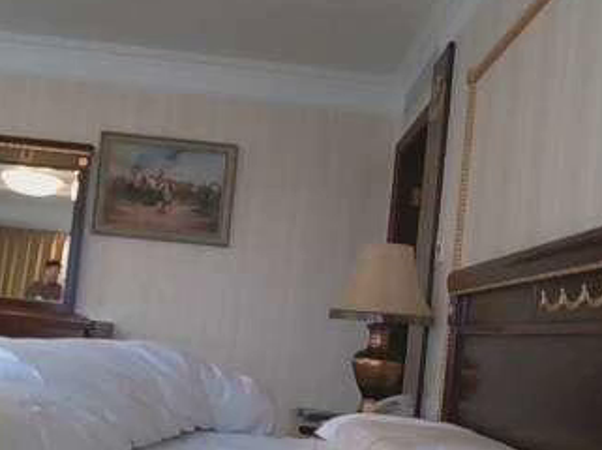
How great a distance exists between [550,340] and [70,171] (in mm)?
3081

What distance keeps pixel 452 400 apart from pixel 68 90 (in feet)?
9.367

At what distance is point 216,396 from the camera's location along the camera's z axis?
1.987m

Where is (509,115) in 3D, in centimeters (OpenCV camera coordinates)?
(63.2, -32.8, 229.4)

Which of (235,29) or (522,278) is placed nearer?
(522,278)

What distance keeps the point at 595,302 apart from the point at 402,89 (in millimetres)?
2932

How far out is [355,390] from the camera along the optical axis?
157.14 inches

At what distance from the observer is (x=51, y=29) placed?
3997mm

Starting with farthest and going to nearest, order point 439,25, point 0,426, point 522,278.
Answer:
1. point 439,25
2. point 522,278
3. point 0,426

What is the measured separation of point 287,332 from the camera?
402.5cm

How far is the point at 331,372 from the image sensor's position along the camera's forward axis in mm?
4001

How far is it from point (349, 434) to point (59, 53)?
3052 mm

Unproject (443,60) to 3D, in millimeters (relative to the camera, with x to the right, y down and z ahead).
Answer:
(597, -680, 3186)

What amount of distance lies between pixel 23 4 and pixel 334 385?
2527mm

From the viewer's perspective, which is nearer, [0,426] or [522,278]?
[0,426]

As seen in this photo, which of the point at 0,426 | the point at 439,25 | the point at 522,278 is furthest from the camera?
the point at 439,25

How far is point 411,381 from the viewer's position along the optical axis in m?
2.976

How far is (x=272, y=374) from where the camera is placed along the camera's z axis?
3980 mm

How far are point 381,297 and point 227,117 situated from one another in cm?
182.0

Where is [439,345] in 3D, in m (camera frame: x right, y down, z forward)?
(0.515, 0.451, 2.704)

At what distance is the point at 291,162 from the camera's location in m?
4.177

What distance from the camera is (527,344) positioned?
70.74 inches

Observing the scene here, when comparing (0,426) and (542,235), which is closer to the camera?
(0,426)
